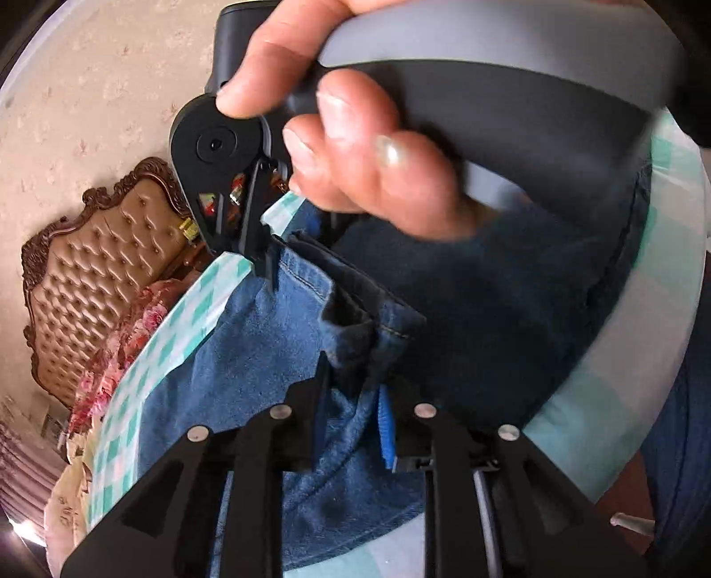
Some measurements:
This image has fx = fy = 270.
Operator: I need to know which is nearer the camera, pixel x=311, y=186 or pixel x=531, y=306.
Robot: That would be pixel x=311, y=186.
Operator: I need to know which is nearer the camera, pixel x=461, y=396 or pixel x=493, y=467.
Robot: That would be pixel x=493, y=467.
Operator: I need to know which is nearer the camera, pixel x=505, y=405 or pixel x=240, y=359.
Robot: That would be pixel x=505, y=405.
